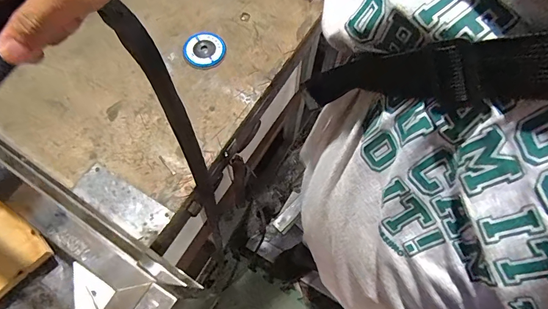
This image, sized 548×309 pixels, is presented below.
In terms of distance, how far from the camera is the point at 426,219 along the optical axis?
262 millimetres

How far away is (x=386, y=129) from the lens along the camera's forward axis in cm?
26.9

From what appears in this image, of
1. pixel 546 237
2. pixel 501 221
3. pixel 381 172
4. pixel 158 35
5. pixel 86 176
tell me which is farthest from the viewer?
pixel 158 35

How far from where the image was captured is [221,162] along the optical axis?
74.8cm

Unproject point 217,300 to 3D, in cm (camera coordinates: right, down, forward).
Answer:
(-20.3, 52.5, 131.0)

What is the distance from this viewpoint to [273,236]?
4.679 feet

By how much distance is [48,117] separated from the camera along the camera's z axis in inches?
28.65

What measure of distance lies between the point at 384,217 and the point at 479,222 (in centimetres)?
7.3

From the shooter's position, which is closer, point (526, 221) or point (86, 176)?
point (526, 221)

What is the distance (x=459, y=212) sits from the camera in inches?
9.36

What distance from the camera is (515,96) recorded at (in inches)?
7.35

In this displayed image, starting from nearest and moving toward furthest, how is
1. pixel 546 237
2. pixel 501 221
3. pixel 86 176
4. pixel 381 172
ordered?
pixel 546 237, pixel 501 221, pixel 381 172, pixel 86 176

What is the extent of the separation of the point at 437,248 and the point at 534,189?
0.092 meters

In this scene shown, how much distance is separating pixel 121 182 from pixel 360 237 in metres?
0.523

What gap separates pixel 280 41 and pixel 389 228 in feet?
2.095

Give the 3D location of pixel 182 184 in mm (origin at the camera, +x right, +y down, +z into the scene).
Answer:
(-174, 58, 692)

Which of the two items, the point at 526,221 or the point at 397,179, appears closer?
the point at 526,221

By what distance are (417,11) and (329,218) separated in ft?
0.678

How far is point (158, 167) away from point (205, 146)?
0.321 feet

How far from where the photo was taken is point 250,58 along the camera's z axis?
0.807 metres

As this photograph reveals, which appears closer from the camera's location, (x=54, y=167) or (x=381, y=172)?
(x=381, y=172)

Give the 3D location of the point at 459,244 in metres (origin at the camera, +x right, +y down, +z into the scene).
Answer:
(0.125, 0.061, 0.245)

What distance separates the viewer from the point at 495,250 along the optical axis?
205 mm
